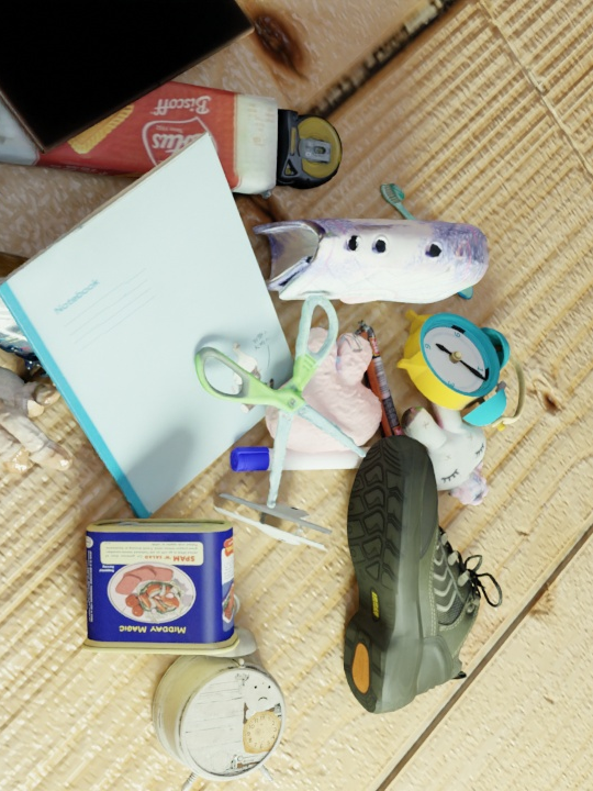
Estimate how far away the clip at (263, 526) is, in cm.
82.8
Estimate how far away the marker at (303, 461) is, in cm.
85.4
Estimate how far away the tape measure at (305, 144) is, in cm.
83.5
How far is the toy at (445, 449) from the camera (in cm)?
90.5
